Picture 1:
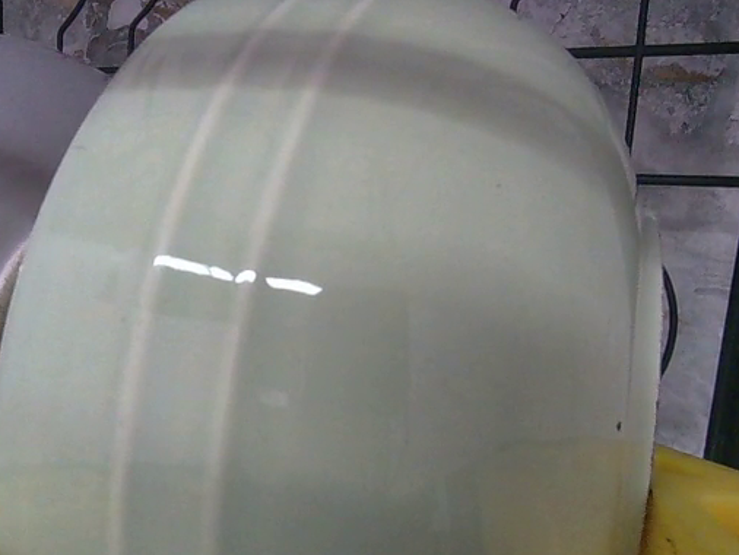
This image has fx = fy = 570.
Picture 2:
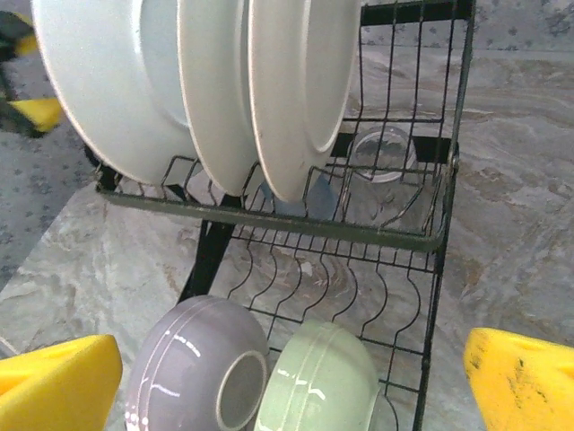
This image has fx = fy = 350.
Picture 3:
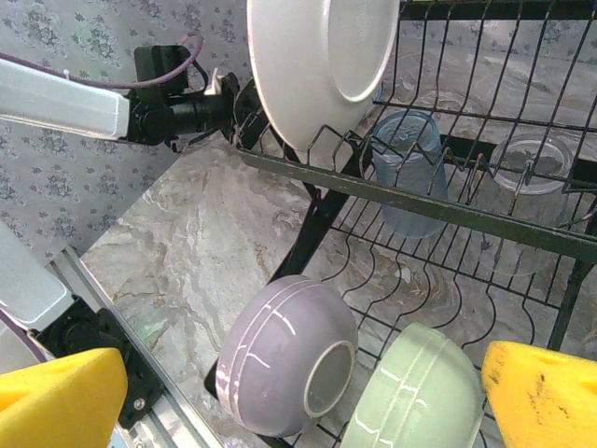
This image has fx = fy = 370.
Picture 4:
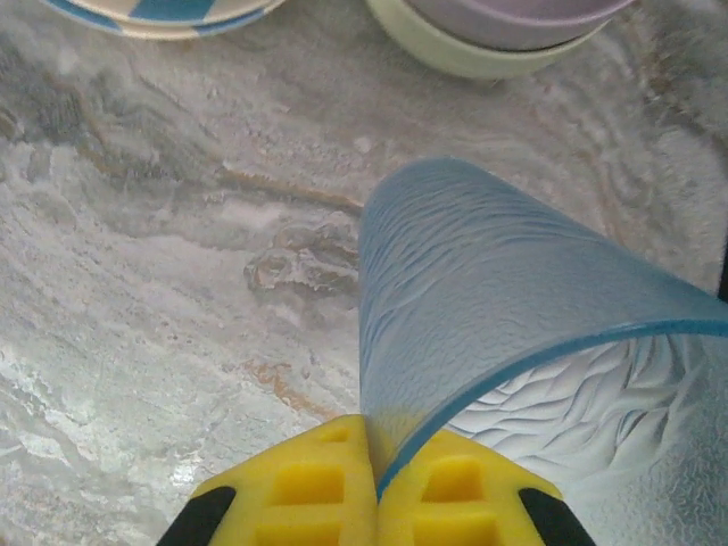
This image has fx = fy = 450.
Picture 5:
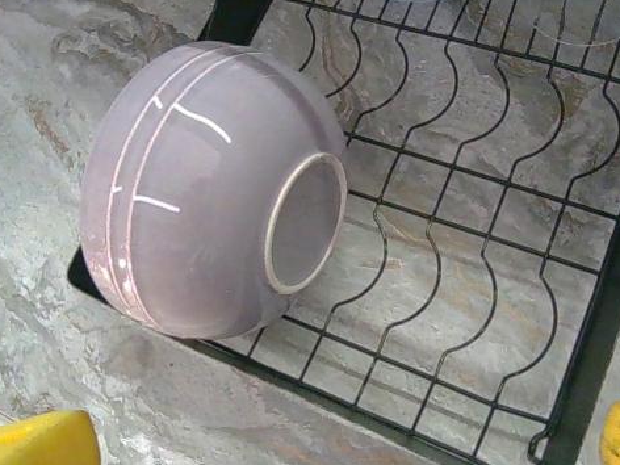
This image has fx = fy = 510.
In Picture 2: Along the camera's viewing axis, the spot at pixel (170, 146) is 0.254 m out.
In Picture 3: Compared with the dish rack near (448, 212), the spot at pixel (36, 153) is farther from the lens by 0.409 m.
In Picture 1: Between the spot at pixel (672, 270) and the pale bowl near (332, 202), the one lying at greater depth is the spot at pixel (672, 270).
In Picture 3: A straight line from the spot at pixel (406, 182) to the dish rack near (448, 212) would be 0.161 m long.
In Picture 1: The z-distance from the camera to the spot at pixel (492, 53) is 0.069 m.
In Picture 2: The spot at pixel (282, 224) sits 0.221 m from the camera.
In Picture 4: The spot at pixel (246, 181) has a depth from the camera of 0.271 m.
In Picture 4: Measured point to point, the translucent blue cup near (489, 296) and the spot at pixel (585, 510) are 0.077 m apart.
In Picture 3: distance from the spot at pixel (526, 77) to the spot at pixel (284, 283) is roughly 0.511 m
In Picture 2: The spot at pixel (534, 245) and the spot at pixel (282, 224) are 0.332 m apart.
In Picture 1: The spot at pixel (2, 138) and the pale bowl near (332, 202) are 0.089 m apart.
